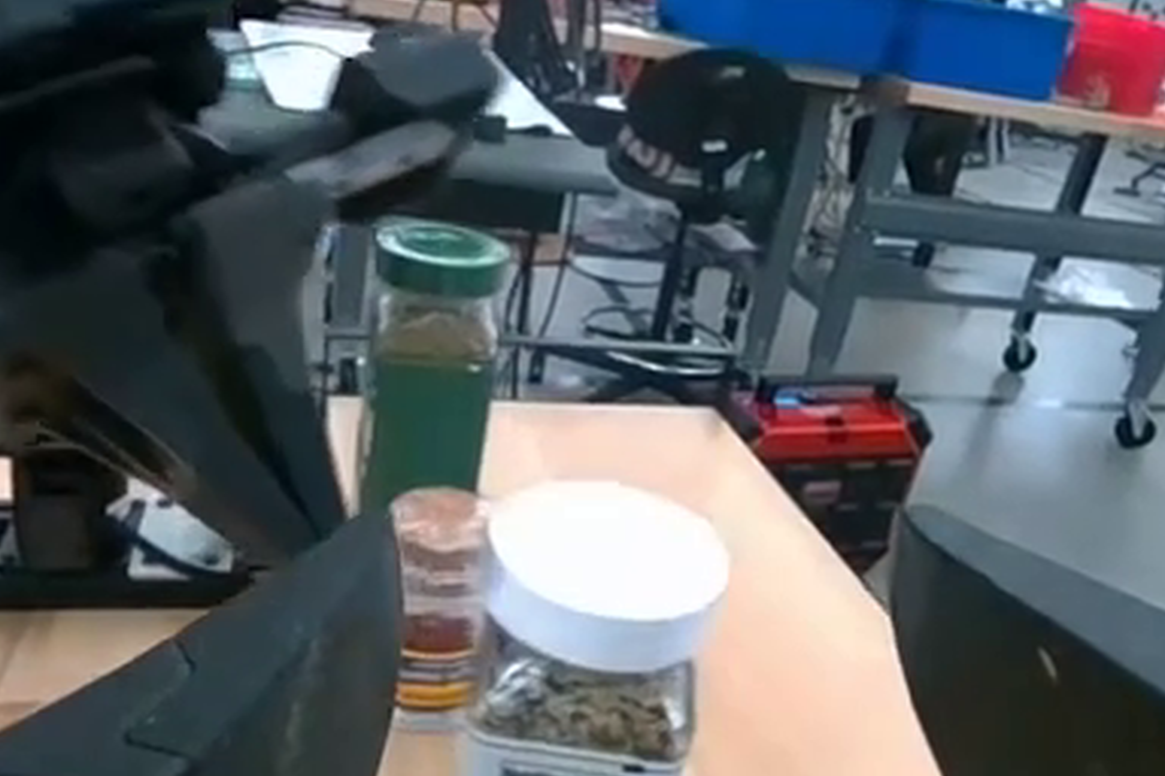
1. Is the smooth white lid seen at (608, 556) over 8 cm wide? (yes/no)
no
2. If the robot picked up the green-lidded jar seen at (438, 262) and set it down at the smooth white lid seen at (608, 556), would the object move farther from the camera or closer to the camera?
closer
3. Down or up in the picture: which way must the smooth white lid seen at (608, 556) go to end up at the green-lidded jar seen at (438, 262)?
up
